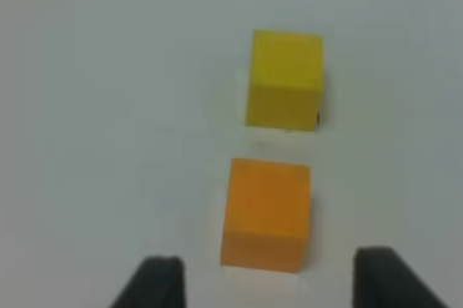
How wide does the yellow cube at (285, 79) measure (centimetres)? That'd be about 3.9 centimetres.
Is the orange cube at (266, 213) more than 2 centimetres wide, edge to edge? yes
Depth of the yellow cube at (285, 79) from the viewer (centimetres)? 40.2 centimetres.
Estimate the physical length of the yellow cube at (285, 79) from the picture. In centimetres, please. close to 5.5 centimetres
